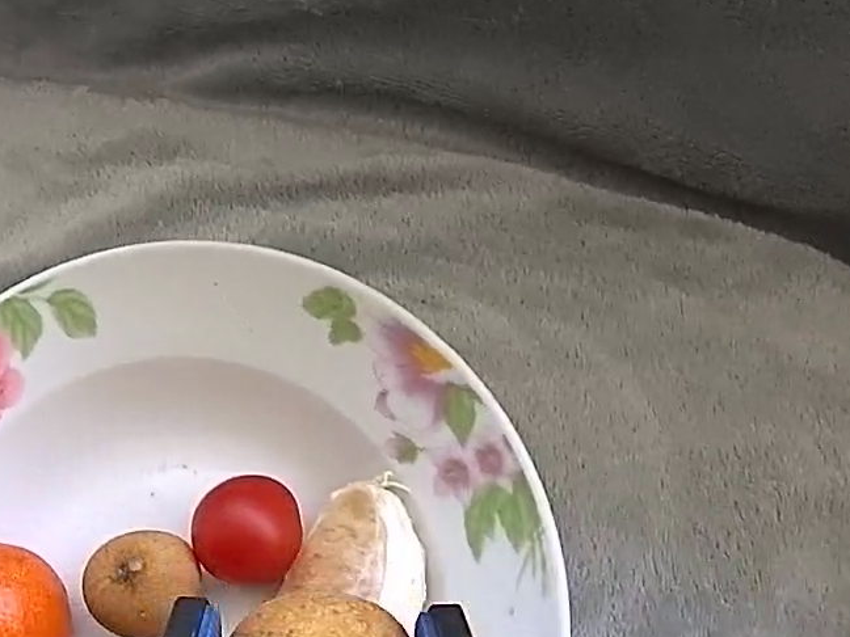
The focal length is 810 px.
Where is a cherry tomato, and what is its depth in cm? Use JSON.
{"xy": [248, 524], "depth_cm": 17.5}
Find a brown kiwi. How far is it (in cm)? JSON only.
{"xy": [139, 573], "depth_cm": 17.0}
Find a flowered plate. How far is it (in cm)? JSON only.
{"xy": [109, 389], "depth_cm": 19.9}
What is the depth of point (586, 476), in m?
0.188
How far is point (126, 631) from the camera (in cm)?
17.3
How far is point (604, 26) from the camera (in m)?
0.174
